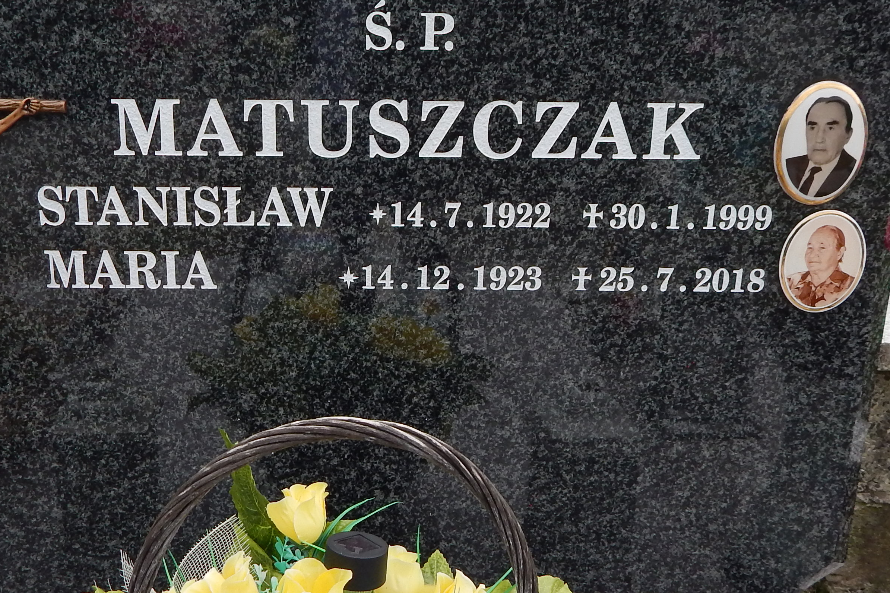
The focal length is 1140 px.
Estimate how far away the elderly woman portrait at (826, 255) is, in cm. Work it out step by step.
Endpoints: (821, 212), (821, 310)
Real span: about 9.7 cm
Apparent span = 310 - 212 = 98 px
Distance from the camera = focal length * real span / apparent span = 1140 * 9.7 / 98 = 112.8 cm
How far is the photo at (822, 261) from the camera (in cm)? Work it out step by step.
Endpoints: (824, 210), (823, 311)
Real span: about 9.9 cm
Apparent span = sqrt((824 - 823)^2 + (311 - 210)^2) = 101 px
Distance from the camera = focal length * real span / apparent span = 1140 * 9.9 / 101 = 111.7 cm
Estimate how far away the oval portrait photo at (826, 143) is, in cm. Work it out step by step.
Endpoints: (819, 81), (819, 204)
Real span: about 11.7 cm
Apparent span = 204 - 81 = 123 px
Distance from the camera = focal length * real span / apparent span = 1140 * 11.7 / 123 = 108.4 cm
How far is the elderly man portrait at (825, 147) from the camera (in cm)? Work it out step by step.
Endpoints: (846, 101), (804, 196)
Real span: about 10.0 cm
Apparent span = sqrt((846 - 804)^2 + (196 - 101)^2) = 104 px
Distance from the camera = focal length * real span / apparent span = 1140 * 10.0 / 104 = 109.6 cm
